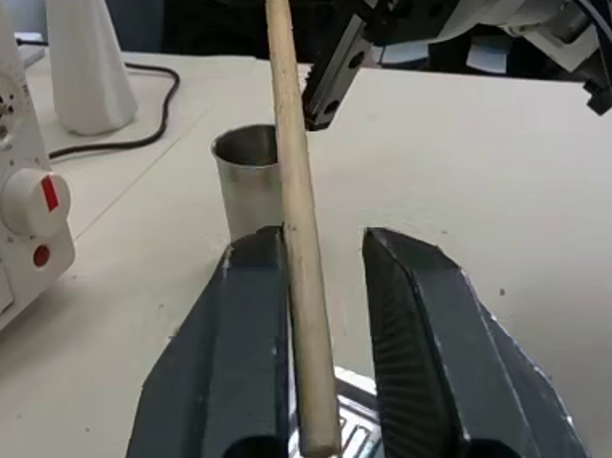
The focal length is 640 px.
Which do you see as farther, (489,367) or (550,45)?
(550,45)

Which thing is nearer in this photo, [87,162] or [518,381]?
[518,381]

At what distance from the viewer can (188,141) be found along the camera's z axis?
617 mm

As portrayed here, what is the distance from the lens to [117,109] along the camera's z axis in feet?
2.081

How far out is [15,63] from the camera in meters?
0.304

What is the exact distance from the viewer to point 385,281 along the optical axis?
86 mm

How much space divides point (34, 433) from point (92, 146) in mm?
342

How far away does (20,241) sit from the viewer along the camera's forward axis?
345mm

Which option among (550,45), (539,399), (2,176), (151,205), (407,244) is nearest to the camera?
(539,399)

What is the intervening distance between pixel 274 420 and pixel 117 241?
42.9 cm

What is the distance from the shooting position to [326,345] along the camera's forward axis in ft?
0.290

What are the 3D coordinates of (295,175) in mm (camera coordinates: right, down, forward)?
(-2, -9, 102)

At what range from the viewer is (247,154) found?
0.431 metres

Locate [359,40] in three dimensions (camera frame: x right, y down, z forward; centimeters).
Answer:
(1.6, -5.8, 19.5)

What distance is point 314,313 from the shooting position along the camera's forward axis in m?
0.090

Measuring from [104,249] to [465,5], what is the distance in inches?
13.29

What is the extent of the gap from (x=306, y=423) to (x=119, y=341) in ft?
1.045

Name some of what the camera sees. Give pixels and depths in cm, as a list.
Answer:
- cup [247, 180]: 38.7 cm
- skewer [292, 176]: 10.2 cm
